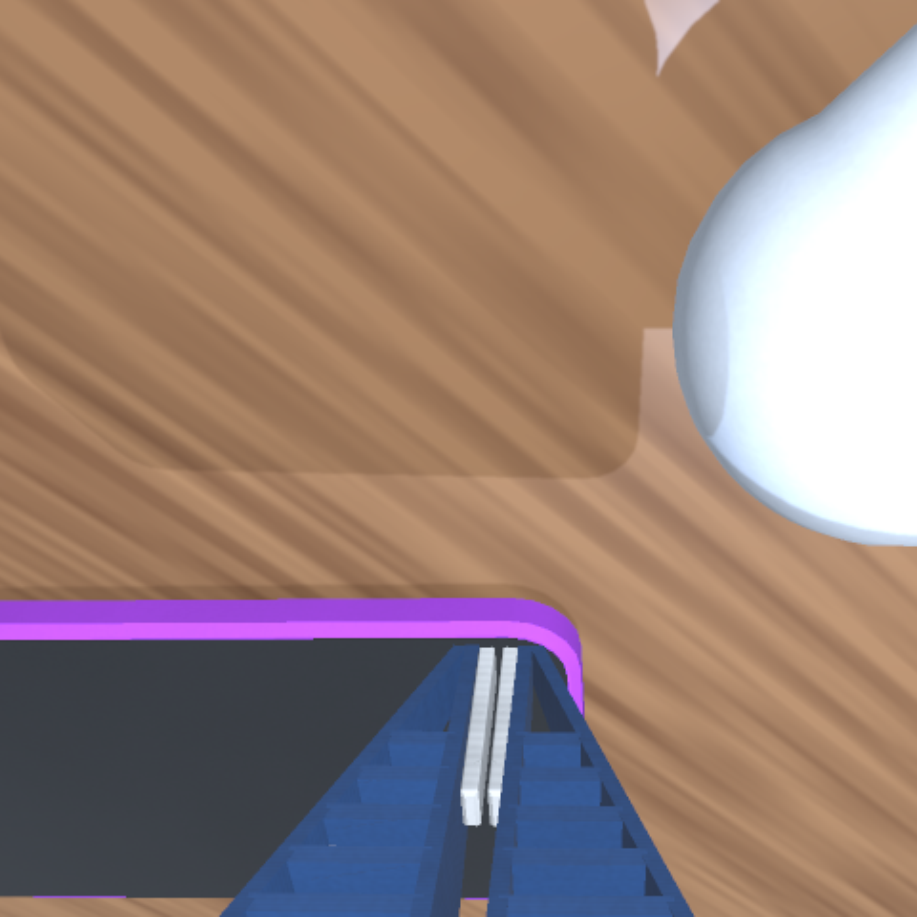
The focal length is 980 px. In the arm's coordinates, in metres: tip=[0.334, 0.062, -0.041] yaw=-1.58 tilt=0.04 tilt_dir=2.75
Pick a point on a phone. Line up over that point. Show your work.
Phone: at (100, 734)
Spot straight below the gripper: (522, 484)
Offset right in the image ≈ -0.072 m
Offset up in the image ≈ -0.049 m
Image right, in the arm's axes = (cos(yaw), sin(yaw)) = (cos(-1.58), sin(-1.58)) = (-0.009, -1.000)
Image up, in the arm's axes = (-sin(yaw), cos(yaw)) = (1.000, -0.009)
Move = offset right × image right + offset up × image up = -0.072 × (-0.009, -1.000) + (-0.049) × (1.000, -0.009) = (-0.048, 0.072) m
New position = tip + move = (0.334, 0.062) + (-0.048, 0.072) = (0.286, 0.134) m
Length of the move = √((-0.048)² + 0.072²) = 0.087 m
Already lined up (within 0.02 m)? 0.087 ≥ 0.02, so no
